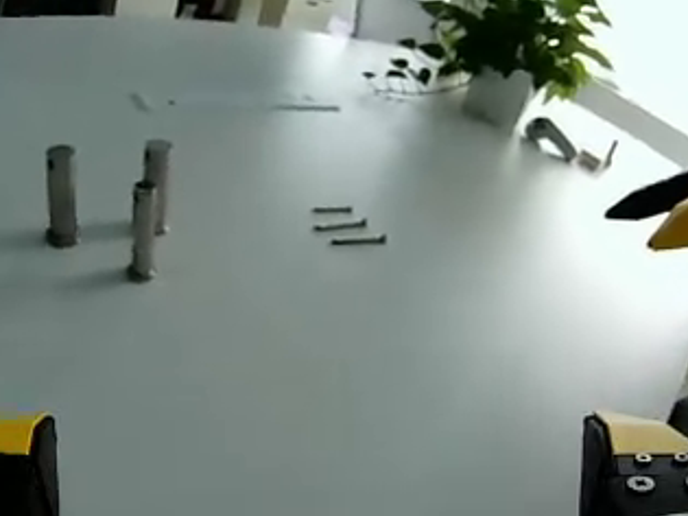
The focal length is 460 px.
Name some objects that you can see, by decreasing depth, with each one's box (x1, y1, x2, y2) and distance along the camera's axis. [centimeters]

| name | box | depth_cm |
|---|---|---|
| metal cylinder | [142, 140, 173, 234] | 28.5 |
| metal cylinder | [46, 144, 79, 247] | 27.1 |
| metal cylinder | [127, 181, 157, 282] | 24.4 |

